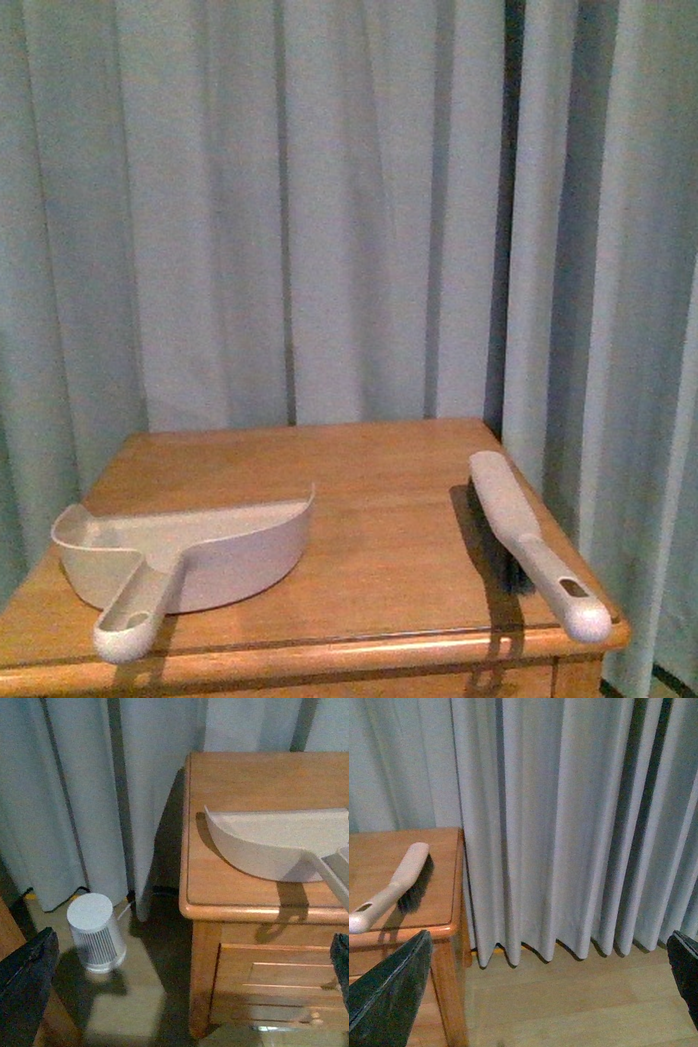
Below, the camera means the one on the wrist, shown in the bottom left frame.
[request] How wide does the hand have to open to take the small white cylindrical appliance seen at 94,931? Answer in a sentence.
[reply] The true width of the small white cylindrical appliance seen at 94,931 is 0.108m.
[request] If you measured straight from the small white cylindrical appliance seen at 94,931 to the dustpan seen at 284,837 with a ruler, what would you get? Answer in a sentence.
[reply] The distance separating the small white cylindrical appliance seen at 94,931 and the dustpan seen at 284,837 is roughly 0.478m.
[request] The small white cylindrical appliance seen at 94,931 — depth? Answer in a sentence.
[reply] Measured from the camera, the small white cylindrical appliance seen at 94,931 is 0.780m away.
[request] What's the distance to the dustpan seen at 284,837 from the camera position? Answer in a sentence.
[reply] The range from the camera to the dustpan seen at 284,837 is 0.482m.
